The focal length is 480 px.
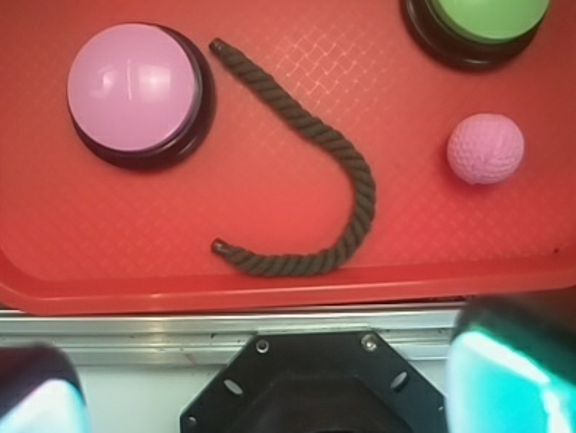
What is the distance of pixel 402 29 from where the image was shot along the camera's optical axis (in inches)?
11.64

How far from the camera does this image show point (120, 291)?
0.912 ft

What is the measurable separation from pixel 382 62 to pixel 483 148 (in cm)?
8.3

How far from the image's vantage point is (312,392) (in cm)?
24.0

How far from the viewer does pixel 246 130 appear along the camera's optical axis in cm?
29.0

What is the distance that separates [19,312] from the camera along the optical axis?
11.05 inches

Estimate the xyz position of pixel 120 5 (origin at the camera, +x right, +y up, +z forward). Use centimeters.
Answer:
(-10.3, 13.0, 28.7)

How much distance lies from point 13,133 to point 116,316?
128mm

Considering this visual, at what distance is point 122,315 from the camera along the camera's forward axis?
28.3 centimetres

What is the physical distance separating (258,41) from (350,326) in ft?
0.591

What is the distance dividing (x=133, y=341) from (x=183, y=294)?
4.3 cm

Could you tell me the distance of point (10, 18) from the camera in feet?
0.930

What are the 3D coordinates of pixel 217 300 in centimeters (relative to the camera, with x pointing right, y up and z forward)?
(-4.1, -4.9, 27.9)

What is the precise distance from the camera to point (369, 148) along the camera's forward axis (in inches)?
11.57

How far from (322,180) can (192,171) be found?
7.8 cm

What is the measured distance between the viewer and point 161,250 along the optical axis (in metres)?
0.287

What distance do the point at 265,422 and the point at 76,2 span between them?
26.5 centimetres

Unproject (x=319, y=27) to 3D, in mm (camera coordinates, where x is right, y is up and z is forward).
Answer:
(20, 116, 293)
